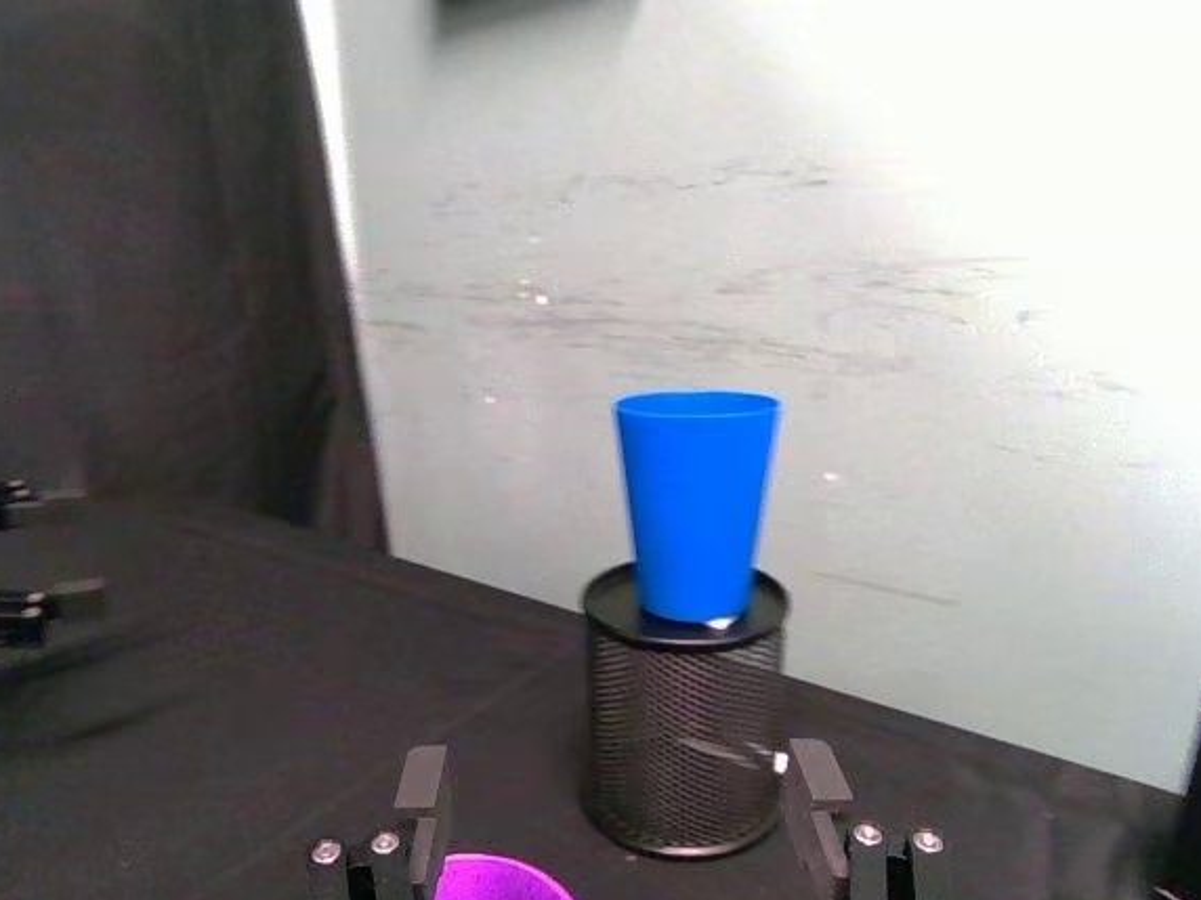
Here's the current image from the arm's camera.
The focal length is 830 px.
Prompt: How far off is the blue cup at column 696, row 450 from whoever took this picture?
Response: 29.1 cm

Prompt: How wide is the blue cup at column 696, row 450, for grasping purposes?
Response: 4.9 cm

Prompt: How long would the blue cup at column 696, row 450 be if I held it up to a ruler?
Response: 9.6 cm

